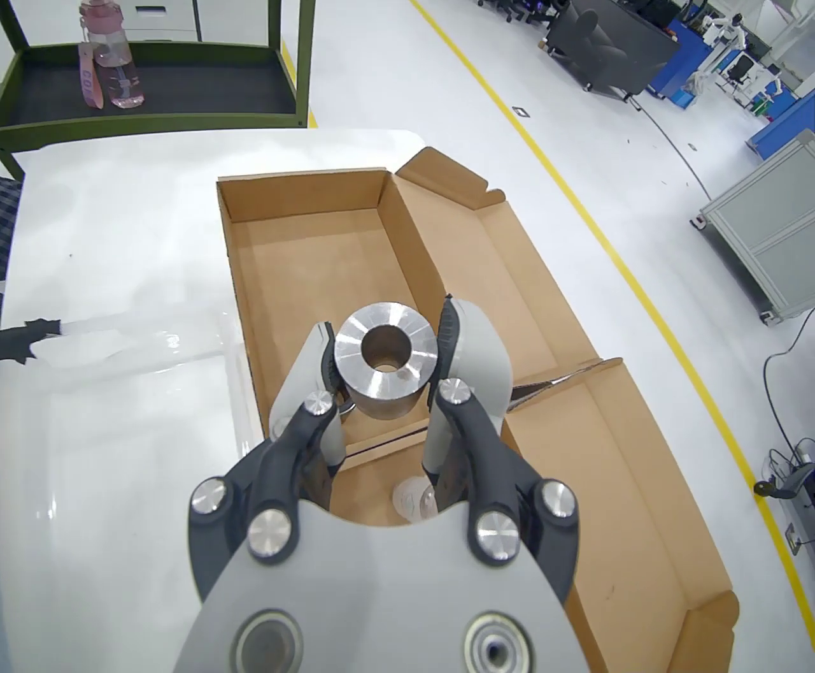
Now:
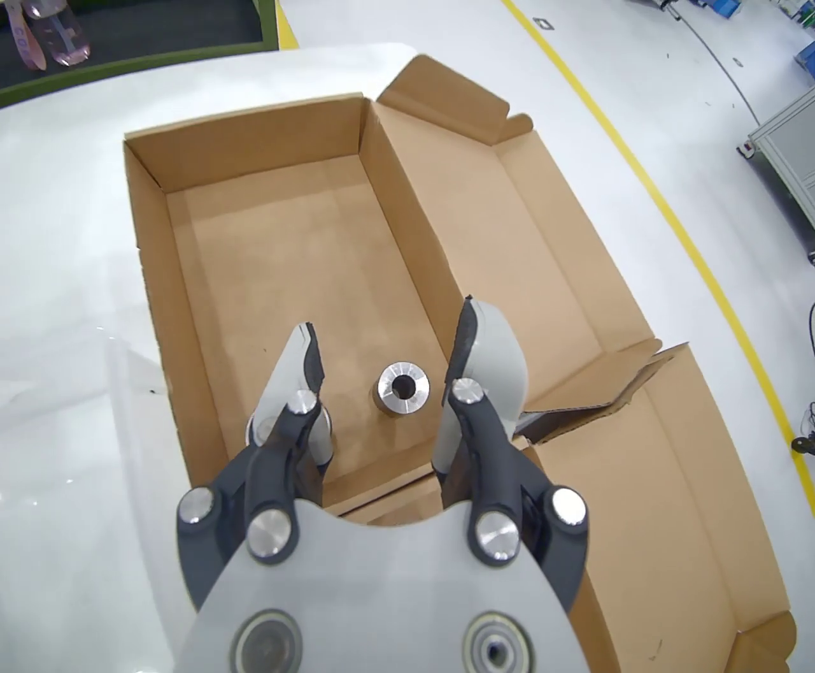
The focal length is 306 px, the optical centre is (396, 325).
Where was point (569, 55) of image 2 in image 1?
[543, 139]
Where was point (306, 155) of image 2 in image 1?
[339, 206]
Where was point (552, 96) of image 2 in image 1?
[528, 172]
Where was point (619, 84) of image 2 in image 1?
[585, 165]
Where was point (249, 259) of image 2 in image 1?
[293, 275]
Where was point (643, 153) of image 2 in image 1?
[605, 222]
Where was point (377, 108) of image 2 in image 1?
[396, 179]
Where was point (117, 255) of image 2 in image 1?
[190, 263]
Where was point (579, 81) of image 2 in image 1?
[550, 161]
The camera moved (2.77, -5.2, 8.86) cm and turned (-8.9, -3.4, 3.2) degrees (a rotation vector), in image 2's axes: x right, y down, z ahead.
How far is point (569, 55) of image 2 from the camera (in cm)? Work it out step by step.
Same point in image 1: (543, 139)
Lens distortion: too large to triangulate
Estimated depth ≈ 163.0 cm
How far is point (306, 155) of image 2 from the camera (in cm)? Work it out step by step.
Same point in image 1: (339, 206)
Lens distortion: small
Corrected for the turn = (339, 206) rotated by (8.9, 3.4, -3.2) degrees = (346, 152)
Disparity in x = 346 − 306 = 40 px
Pixels from centre = 346 − 396 = -50 px
Depth = (focal length × move right − pixels from centre × move ahead) ÷ disparity = (306 × 2.77 − (-50) × 8.86) ÷ 40 = (847.62 − (-443)) ÷ 40 = 1290.62 ÷ 40 = 32.3 cm
